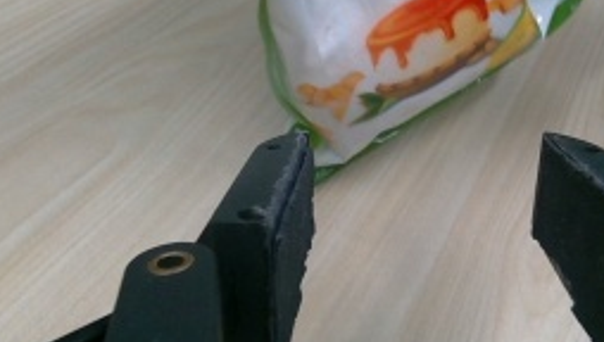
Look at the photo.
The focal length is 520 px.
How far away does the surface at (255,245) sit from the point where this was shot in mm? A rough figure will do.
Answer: About 74 millimetres
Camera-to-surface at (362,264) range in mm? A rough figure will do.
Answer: About 176 millimetres
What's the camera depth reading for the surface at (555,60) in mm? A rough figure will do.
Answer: About 240 millimetres
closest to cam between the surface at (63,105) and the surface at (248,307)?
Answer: The surface at (248,307)
